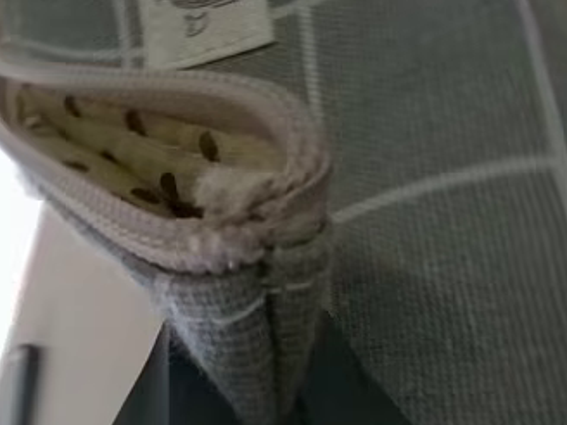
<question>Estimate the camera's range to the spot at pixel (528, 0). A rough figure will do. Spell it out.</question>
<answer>one hundred twenty-four millimetres</answer>
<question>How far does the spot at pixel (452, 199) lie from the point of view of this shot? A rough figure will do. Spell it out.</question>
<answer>one hundred one millimetres</answer>
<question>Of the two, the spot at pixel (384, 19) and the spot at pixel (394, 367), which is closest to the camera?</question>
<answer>the spot at pixel (394, 367)</answer>
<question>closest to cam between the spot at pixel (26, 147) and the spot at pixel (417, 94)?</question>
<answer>the spot at pixel (26, 147)</answer>
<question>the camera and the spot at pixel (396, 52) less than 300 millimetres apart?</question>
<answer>yes</answer>
